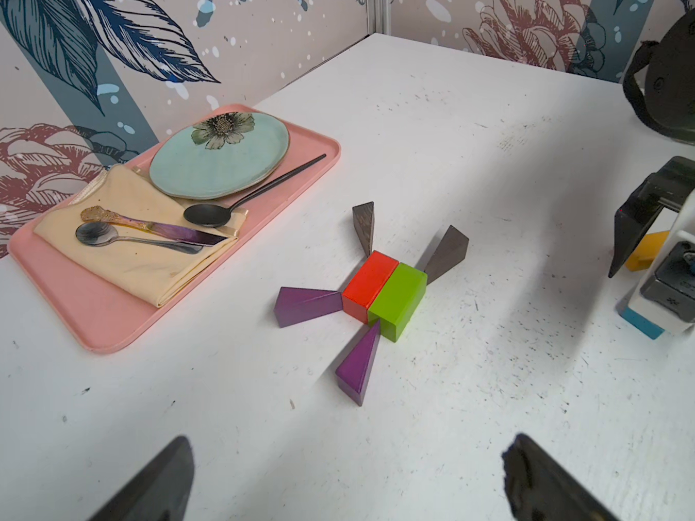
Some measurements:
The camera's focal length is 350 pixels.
How far should I advance the hand so its fingertips are level with the red block located at (372, 276)? Reply in plain English.
The axial distance from the jaws to the red block located at (372, 276) is 22 cm.
Should the TCP slide left or right to align with the red block located at (372, 276)? Reply in plain English.
In the photo, the red block located at (372, 276) is found to the right of the gripper.
